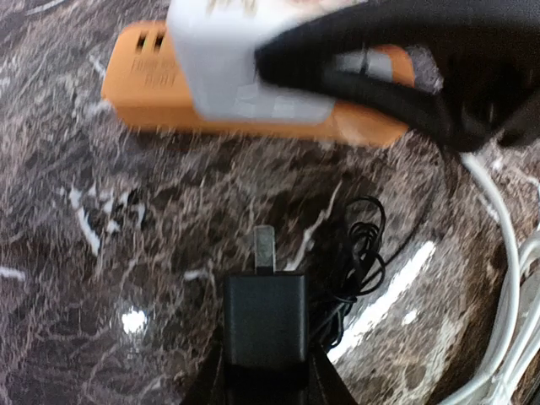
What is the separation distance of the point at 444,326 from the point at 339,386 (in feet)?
0.38

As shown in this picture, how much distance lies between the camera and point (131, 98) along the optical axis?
11.7 cm

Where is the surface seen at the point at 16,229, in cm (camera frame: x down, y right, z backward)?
(1.5, -14.6, -12.8)

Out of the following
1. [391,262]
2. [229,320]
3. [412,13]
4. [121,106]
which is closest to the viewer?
[412,13]

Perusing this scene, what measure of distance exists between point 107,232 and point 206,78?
3.84 inches

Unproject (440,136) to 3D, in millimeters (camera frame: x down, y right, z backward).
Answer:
(-21, 56, -77)

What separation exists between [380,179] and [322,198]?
36 mm

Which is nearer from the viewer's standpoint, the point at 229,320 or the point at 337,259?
the point at 229,320

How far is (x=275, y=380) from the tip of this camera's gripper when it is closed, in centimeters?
1.7

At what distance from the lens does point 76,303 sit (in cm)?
12.4

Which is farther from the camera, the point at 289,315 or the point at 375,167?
the point at 375,167

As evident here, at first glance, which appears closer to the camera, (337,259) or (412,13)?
(412,13)

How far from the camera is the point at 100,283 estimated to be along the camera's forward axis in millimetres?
128

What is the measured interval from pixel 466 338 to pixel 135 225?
20.4 centimetres

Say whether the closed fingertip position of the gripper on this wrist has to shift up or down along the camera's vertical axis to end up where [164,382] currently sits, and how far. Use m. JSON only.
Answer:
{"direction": "down", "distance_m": 0.036}

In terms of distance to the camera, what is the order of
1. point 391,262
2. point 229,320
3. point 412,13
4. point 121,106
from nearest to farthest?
point 412,13
point 229,320
point 121,106
point 391,262

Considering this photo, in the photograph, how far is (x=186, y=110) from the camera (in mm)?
125

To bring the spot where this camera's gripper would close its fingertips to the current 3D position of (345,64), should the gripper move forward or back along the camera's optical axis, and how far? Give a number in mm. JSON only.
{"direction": "back", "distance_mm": 24}

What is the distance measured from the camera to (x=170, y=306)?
0.13 m

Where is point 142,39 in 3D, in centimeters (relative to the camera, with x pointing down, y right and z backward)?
(-8.3, -6.1, -12.1)

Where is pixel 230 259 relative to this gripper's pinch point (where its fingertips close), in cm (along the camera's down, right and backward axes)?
(-2.7, -1.8, -4.4)

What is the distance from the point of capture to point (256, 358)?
76mm

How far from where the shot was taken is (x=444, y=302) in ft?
0.46

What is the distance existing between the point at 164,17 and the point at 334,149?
14.6 cm

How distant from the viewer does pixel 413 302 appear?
138mm

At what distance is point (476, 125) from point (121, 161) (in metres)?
0.16

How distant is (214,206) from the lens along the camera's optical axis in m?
0.14
